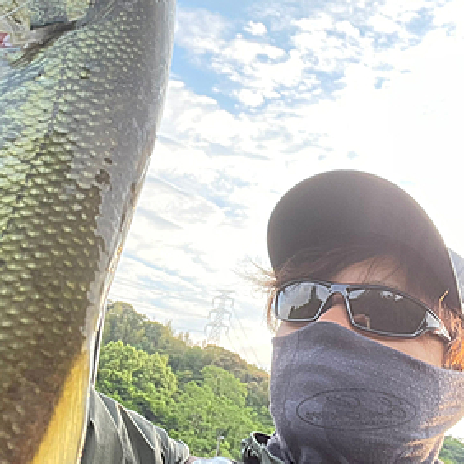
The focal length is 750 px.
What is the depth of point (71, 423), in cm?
30.9
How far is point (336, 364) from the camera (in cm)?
56.8
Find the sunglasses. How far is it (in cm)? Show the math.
Pixel: (359, 308)
Edges: (277, 295), (443, 324)
Span in pixels = sqrt((443 - 277)^2 + (324 - 295)^2) = 169 px
Actual span ≈ 13.1 cm
Depth = focal length * actual span / span in pixels = 750 * 13.1 / 169 = 58.1 cm
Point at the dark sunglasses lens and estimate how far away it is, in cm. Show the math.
Pixel: (385, 311)
Edges: (349, 300), (423, 321)
Span in pixels = sqrt((423 - 349)^2 + (321 - 300)^2) = 77 px
Actual span ≈ 6.0 cm
Depth = focal length * actual span / span in pixels = 750 * 6.0 / 77 = 58.4 cm
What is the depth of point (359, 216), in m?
0.616
